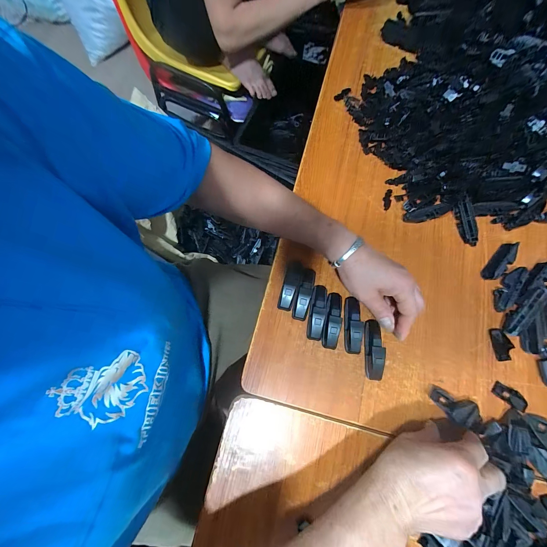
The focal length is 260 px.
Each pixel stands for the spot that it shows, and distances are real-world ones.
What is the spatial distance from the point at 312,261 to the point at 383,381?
0.188 m

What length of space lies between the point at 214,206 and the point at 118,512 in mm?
307

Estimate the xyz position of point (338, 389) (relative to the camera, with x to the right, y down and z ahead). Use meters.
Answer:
(0.085, 0.153, 0.343)

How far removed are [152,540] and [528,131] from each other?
80.3 centimetres

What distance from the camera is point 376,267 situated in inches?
11.87

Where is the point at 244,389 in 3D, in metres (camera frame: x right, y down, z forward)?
(-0.038, 0.153, 0.342)

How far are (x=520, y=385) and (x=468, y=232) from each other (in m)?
0.219

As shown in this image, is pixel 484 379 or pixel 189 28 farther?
pixel 189 28

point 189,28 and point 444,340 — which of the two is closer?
point 444,340

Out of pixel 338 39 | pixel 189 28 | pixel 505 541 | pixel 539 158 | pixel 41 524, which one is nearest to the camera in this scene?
pixel 41 524

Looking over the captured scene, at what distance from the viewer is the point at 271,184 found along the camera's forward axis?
0.321m

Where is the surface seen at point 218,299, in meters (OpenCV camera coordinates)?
(-0.092, 0.042, 0.432)

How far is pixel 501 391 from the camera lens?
343 mm

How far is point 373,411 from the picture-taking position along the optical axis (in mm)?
335

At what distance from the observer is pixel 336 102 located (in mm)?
479

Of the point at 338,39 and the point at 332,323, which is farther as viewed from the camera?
the point at 338,39

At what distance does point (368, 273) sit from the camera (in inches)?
11.98

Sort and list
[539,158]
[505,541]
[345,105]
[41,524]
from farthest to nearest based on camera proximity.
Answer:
1. [345,105]
2. [539,158]
3. [505,541]
4. [41,524]

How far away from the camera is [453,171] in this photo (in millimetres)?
392

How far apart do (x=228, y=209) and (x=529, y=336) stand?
440mm

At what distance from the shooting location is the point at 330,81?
498 millimetres

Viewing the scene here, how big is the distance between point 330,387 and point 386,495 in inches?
4.76

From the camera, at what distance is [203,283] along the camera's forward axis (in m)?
0.430
